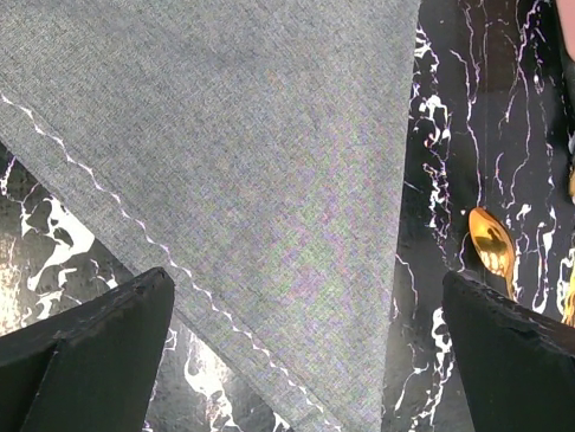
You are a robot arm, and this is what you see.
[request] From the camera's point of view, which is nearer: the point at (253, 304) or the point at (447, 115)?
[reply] point at (253, 304)
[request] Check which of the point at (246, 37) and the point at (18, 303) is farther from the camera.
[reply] point at (246, 37)
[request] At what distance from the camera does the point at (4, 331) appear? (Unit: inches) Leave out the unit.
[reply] 11.3
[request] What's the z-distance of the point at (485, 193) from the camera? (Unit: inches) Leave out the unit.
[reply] 16.8
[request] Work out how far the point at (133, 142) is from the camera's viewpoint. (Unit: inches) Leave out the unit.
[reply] 12.1
